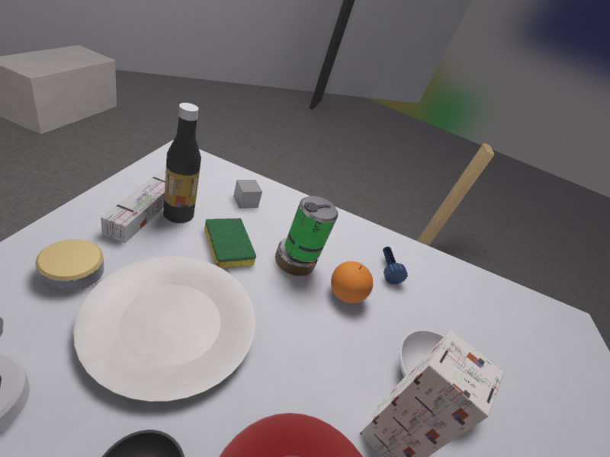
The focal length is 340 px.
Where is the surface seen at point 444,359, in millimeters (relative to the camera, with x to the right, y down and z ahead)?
(153, 144, 376)

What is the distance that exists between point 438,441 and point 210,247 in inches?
18.49

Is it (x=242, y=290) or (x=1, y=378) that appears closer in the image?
(x=1, y=378)

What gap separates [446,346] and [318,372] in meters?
0.218

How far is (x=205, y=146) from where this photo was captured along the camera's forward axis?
7.771 ft

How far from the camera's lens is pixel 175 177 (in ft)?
2.031

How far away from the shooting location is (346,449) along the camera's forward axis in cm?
44.5

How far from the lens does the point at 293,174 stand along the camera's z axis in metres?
2.449

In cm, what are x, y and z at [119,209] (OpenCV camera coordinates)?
(-33.2, -3.5, 61.1)

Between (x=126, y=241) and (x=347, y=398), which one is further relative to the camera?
(x=126, y=241)

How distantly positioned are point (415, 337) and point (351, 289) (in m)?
0.141

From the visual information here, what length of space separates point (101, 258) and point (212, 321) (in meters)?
0.198

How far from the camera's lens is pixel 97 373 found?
421mm

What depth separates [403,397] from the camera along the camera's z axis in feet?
1.319

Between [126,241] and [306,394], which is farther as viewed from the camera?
[126,241]

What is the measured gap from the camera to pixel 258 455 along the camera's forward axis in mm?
415

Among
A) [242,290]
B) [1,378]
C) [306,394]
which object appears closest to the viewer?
[1,378]

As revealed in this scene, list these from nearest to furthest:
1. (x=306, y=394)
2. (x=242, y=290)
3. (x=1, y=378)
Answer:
(x=1, y=378) → (x=306, y=394) → (x=242, y=290)

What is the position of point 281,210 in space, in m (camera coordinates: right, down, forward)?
(-0.056, -0.043, 0.823)

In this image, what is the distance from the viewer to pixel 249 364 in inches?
19.98

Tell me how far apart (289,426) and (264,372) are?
8.5 cm

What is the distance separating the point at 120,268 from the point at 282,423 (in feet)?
1.116

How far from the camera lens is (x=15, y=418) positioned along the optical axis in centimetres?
37.5
